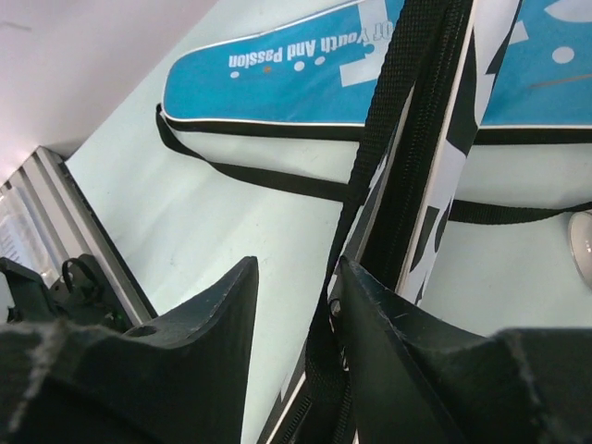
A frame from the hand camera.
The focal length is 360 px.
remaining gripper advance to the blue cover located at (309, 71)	29 cm.
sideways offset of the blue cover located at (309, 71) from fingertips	1 cm right.
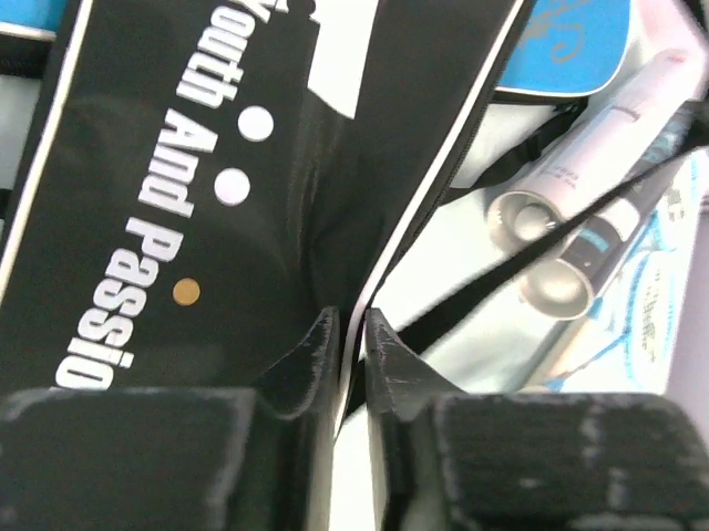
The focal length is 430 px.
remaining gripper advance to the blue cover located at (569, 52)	33 cm.
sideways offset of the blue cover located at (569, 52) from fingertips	20 cm right.
